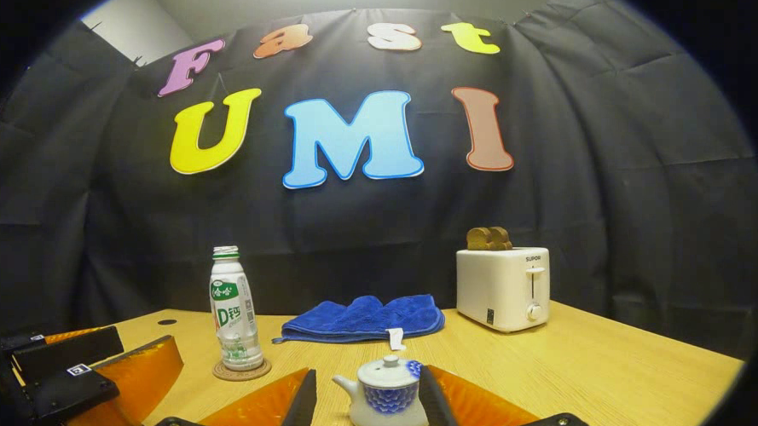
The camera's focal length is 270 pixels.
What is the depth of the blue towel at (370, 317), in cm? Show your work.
Physical span ≈ 29.9 cm
Edges: (284, 325), (441, 311)
Apparent span = √((441 − 284)² + (325 − 311)²) = 158 px
Distance from the camera = focal length × physical span / apparent span = 270 × 29.9 / 158 = 51.1 cm
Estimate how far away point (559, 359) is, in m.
0.256
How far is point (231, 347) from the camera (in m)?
0.317
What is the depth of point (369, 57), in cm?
66.7
